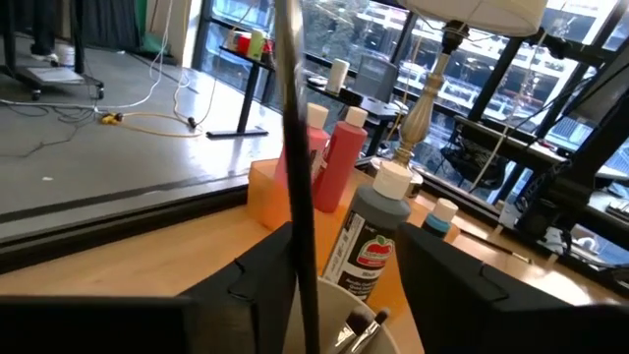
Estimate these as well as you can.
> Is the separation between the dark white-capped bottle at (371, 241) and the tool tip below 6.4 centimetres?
No.
